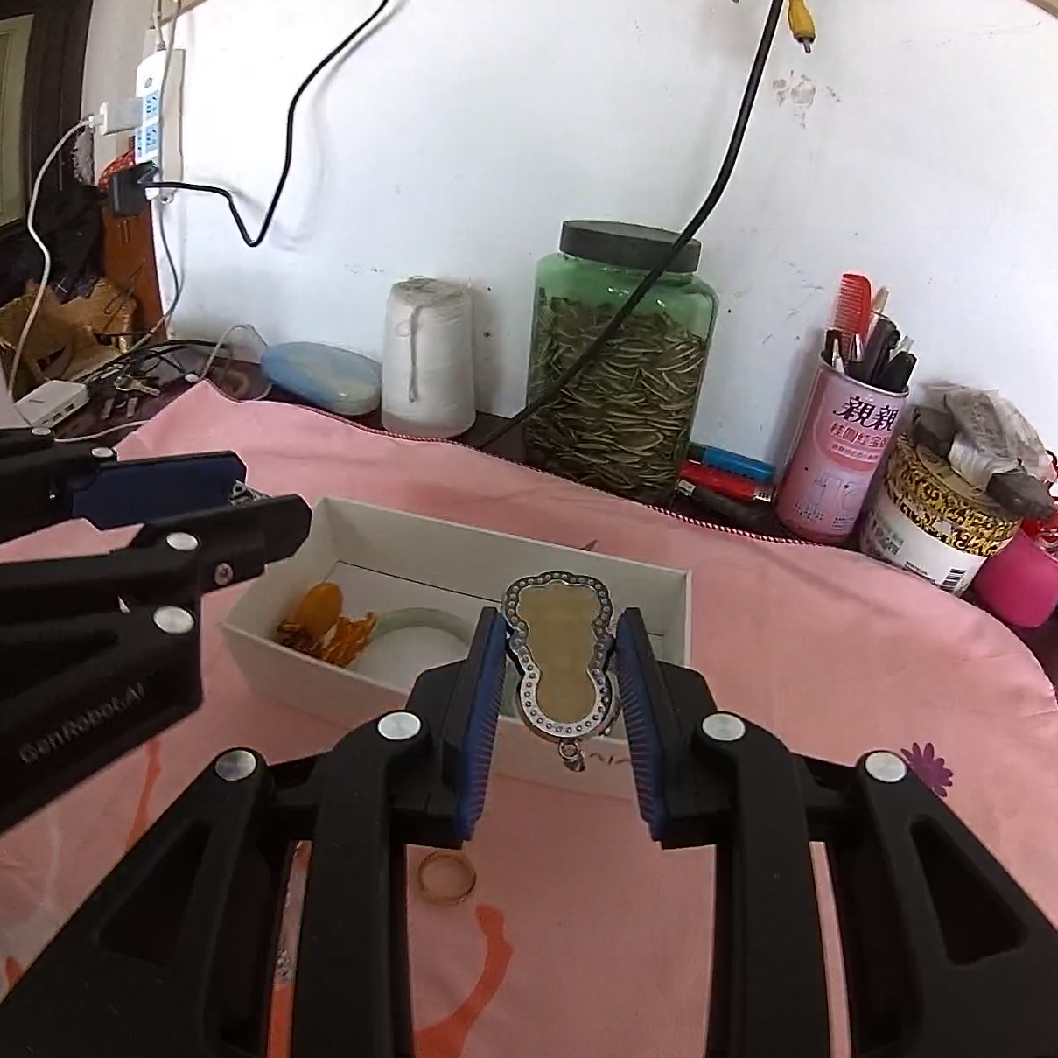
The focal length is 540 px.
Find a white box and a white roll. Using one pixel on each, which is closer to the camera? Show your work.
White box: at (389, 557), depth ≈ 26.8 cm
White roll: at (429, 329), depth ≈ 35.3 cm
Compare the depths: 26.8 < 35.3
Closer: white box
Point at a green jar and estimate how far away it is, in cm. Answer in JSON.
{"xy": [613, 431], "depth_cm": 32.0}
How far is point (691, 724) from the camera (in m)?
0.082
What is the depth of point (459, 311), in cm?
36.1
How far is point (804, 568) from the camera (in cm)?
30.0
